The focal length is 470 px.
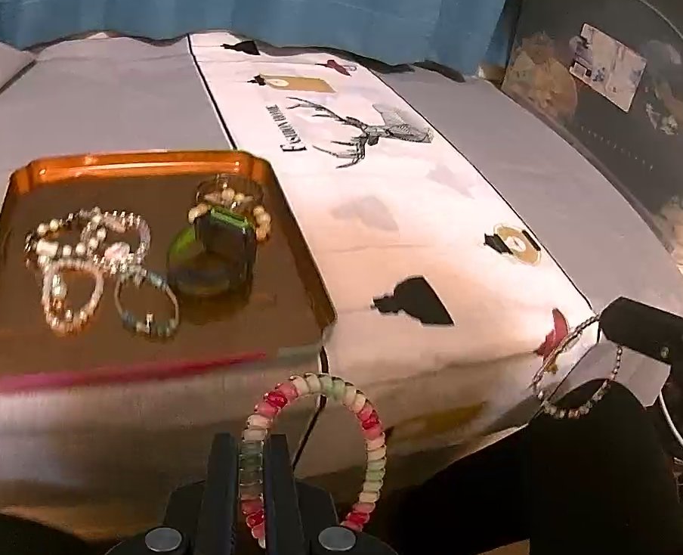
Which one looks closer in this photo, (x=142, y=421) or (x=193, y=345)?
(x=142, y=421)

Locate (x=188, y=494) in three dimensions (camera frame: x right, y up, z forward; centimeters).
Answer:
(-3.2, -4.6, 8.8)

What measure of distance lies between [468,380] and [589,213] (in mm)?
413

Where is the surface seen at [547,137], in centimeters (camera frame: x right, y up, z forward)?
(41.2, 27.8, 82.7)

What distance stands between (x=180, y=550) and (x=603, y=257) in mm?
621

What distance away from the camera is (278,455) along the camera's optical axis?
106mm

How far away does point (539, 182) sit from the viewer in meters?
0.650

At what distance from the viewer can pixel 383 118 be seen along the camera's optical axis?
2.143 ft

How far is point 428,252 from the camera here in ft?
1.439

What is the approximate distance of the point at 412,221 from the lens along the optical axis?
47.0 centimetres

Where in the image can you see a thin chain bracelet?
[575,378]

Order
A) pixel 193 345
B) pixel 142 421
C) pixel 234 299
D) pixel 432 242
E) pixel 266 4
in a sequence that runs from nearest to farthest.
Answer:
pixel 142 421, pixel 193 345, pixel 234 299, pixel 432 242, pixel 266 4

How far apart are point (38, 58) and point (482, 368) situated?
793 millimetres

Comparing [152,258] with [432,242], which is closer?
[152,258]

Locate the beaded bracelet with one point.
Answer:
(333,433)

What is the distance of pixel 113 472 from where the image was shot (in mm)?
298

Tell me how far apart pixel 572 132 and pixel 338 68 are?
46.8 centimetres

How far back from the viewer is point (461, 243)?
1.530 feet

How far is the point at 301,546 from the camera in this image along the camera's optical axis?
0.073 metres
